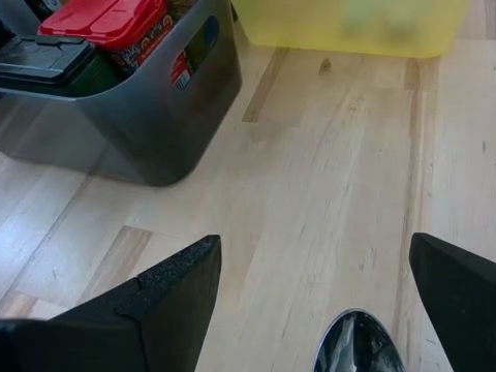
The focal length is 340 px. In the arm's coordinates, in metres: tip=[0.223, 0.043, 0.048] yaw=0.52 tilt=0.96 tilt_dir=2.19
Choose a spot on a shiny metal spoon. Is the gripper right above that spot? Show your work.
Shiny metal spoon: pixel (359, 346)
Where the gripper would land: (326, 303)
Gap right in the image: about 0.012 m
Gap up in the image: about -0.023 m
Image right, in the arm's axes = (cos(yaw), sin(yaw)) = (cos(0.52), sin(0.52)) = (0.868, 0.497)
Image up, in the arm's axes = (-sin(yaw), cos(yaw)) = (-0.497, 0.868)
Move = gap right * image right + gap up * image up = 0.012 * (0.868, 0.497) + (-0.023) * (-0.497, 0.868) = (0.022, -0.014) m
Target = tip + move = (0.223, 0.043) + (0.022, -0.014) = (0.245, 0.029) m
Distance to move = sqrt(0.022^2 + (-0.014)^2) = 0.026 m
Lined up (within 0.02 m)? 0.026 >= 0.02, so no
